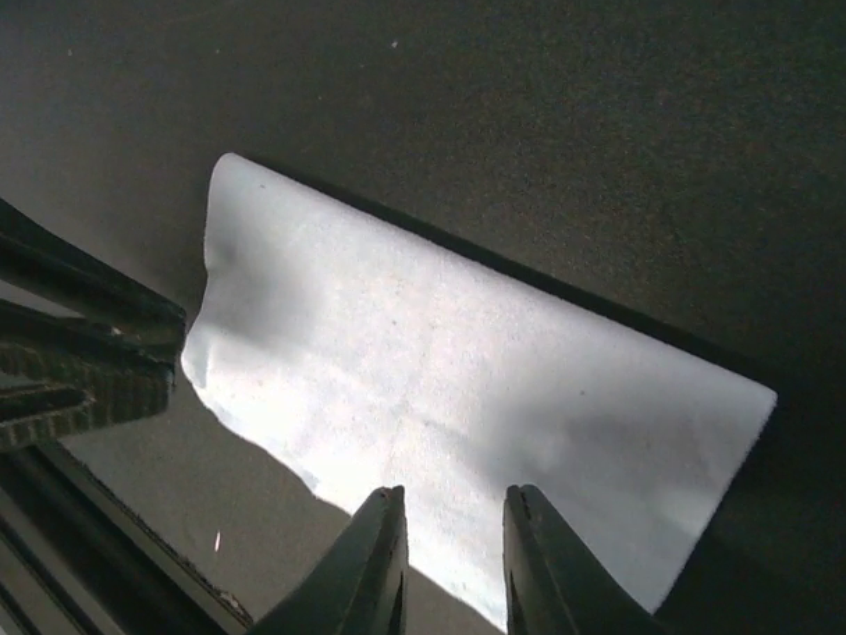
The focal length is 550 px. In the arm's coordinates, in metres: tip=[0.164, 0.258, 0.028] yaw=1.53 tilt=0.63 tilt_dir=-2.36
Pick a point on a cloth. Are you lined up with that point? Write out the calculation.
Cloth: pixel (363, 351)
Going straight down, the gripper lands at: (499, 482)
Error right in the picture: about -0.034 m
Error up in the picture: about 0.026 m
Picture right, in the arm's axes = (cos(yaw), sin(yaw)) = (cos(1.53), sin(1.53)) = (0.041, 0.999)
Picture up, in the arm's axes = (-sin(yaw), cos(yaw)) = (-0.999, 0.041)
Move = error right * picture right + error up * picture up = -0.034 * (0.041, 0.999) + 0.026 * (-0.999, 0.041) = (-0.027, -0.033) m
New position = tip + move = (0.164, 0.258) + (-0.027, -0.033) = (0.137, 0.225) m
Length of the move = sqrt((-0.027)^2 + (-0.033)^2) = 0.043 m
Lined up (within 0.02 m)? 0.043 >= 0.02, so no
